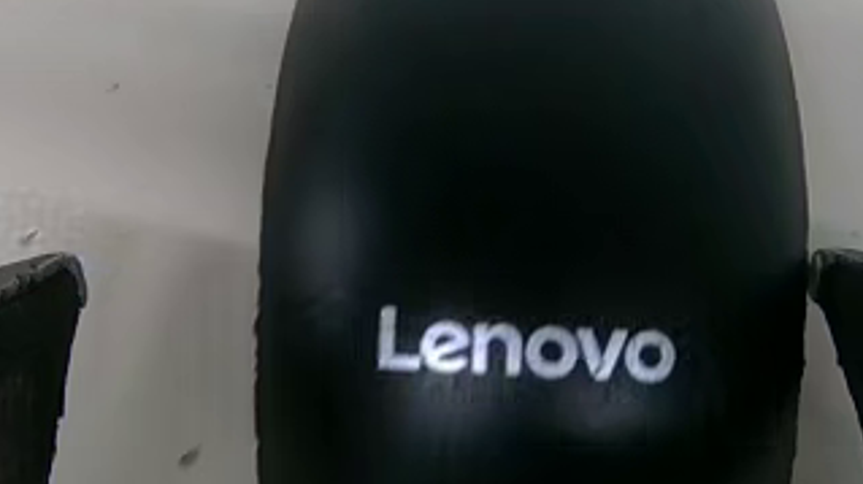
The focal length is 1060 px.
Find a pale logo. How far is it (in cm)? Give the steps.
Pixel: (447, 350)
Endpoints: (380, 338), (675, 354)
Size in the image = √((675 − 380)² + (354 − 338)²) = 295 px
Actual size ≈ 2.5 cm
Depth = focal length × actual size ÷ size in the image = 1060 × 2.5 ÷ 295 = 9.0 cm
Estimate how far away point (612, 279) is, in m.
0.09
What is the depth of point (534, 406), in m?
0.09
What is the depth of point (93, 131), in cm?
14.4
